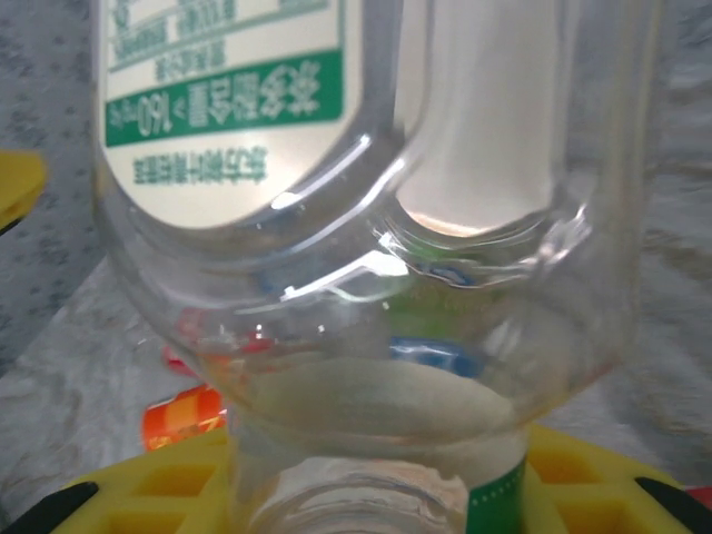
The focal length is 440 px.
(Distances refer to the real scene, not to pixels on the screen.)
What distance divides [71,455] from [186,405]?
20.8cm

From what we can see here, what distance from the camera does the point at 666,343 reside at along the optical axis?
30.7 centimetres

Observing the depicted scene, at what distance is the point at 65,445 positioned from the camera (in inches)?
18.40

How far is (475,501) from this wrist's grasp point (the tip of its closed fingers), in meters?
0.04

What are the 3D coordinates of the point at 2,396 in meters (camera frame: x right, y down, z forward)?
(-0.452, 0.165, 0.548)

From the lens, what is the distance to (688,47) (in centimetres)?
42.3

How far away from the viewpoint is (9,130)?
55.6cm

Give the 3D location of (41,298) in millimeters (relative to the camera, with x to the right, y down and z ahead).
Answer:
(-471, 47, 641)

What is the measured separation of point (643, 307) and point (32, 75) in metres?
0.73

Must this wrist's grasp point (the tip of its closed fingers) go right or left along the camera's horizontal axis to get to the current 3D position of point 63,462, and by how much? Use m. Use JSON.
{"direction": "left", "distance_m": 0.312}

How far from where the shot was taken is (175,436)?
350 mm

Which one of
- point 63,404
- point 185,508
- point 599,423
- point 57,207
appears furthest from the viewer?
point 57,207

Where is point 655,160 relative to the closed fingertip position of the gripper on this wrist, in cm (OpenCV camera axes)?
(26.6, -13.1, 29.2)

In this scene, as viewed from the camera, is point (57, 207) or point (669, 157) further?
point (57, 207)

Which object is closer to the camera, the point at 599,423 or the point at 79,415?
the point at 599,423

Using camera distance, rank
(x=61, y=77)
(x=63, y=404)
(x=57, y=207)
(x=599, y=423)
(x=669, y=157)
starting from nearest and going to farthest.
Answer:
(x=599, y=423)
(x=669, y=157)
(x=63, y=404)
(x=61, y=77)
(x=57, y=207)

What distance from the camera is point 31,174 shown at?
23.2 cm

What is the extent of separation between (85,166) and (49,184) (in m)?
0.05

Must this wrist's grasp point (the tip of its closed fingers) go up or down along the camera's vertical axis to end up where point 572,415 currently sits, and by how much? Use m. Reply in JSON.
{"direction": "down", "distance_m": 0.070}

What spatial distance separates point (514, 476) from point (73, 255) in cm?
75.2

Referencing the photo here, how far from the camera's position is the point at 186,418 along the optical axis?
352 mm

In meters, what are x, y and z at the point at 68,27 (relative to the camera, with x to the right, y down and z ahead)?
(-0.385, -0.320, 0.574)

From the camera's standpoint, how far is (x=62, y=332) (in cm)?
57.3

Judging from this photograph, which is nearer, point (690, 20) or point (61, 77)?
point (690, 20)

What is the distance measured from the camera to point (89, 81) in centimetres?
61.0

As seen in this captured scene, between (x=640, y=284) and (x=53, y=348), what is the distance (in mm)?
665

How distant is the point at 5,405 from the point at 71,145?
357 millimetres
